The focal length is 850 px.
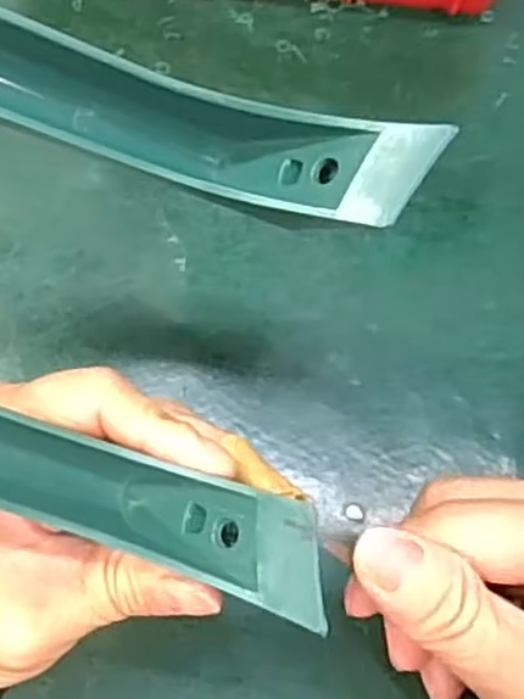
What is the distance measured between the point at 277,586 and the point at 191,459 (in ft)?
0.12

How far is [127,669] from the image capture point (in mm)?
305

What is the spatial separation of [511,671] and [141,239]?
21.8 cm

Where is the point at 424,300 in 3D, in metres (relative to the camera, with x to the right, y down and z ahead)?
(0.064, -0.020, 0.359)

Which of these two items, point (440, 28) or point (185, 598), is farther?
point (440, 28)

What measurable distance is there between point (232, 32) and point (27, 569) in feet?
0.88

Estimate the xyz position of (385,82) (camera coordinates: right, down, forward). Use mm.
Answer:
(53, -119, 385)

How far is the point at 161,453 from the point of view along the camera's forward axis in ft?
0.72

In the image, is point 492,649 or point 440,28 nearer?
point 492,649

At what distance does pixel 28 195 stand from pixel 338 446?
0.17 m

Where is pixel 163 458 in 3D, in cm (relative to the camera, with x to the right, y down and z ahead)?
(-2.6, 2.8, 22.0)

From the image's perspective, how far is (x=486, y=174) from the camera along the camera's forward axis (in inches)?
14.78

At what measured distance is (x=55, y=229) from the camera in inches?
13.95

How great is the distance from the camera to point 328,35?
15.40 inches

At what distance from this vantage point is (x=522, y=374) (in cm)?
35.7

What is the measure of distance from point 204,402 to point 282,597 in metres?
0.14

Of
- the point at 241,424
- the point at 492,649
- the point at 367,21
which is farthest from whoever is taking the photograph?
the point at 367,21

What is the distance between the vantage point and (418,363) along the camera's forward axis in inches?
13.89

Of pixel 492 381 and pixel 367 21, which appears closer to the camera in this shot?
pixel 492 381

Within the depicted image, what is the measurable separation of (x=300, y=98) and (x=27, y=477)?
23.0cm

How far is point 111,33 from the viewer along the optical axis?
14.96 inches

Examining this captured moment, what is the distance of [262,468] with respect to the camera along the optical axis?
234 millimetres

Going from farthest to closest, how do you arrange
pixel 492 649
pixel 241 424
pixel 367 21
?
pixel 367 21, pixel 241 424, pixel 492 649
